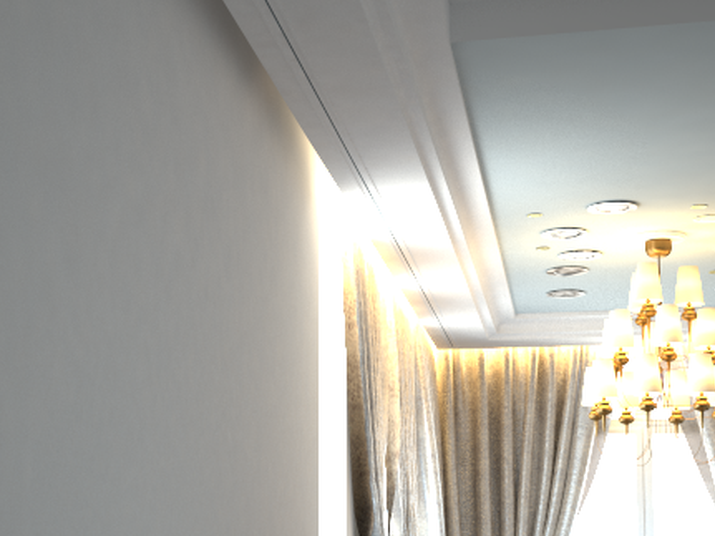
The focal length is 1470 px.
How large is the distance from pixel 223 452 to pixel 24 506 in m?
3.12

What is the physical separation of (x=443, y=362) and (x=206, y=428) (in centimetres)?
1157

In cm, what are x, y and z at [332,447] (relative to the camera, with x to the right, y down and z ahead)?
(-21, 155, 1276)

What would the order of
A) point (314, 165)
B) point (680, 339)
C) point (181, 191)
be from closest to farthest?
1. point (181, 191)
2. point (314, 165)
3. point (680, 339)

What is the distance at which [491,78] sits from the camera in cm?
978

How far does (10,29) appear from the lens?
5.25 metres

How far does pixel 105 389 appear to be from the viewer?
20.1 feet

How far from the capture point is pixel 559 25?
904cm

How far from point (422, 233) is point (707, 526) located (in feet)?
45.9

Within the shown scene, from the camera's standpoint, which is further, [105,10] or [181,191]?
[181,191]

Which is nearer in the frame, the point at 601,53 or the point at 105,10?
the point at 105,10

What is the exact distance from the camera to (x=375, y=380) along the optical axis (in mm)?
13421

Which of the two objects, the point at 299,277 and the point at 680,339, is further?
the point at 680,339

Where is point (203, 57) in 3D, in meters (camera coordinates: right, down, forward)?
(-0.84, -1.15, 8.12)

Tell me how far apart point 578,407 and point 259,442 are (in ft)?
33.5

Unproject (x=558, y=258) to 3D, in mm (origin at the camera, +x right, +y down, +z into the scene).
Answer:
(1977, -82, 15121)

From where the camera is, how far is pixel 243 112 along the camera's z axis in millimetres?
9080

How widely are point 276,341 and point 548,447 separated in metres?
9.55

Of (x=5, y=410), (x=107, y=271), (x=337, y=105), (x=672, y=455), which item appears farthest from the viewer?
(x=672, y=455)

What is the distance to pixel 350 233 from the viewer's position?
41.9ft

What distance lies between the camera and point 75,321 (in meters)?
5.80

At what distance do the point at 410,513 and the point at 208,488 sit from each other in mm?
7880

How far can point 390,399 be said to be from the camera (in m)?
15.1
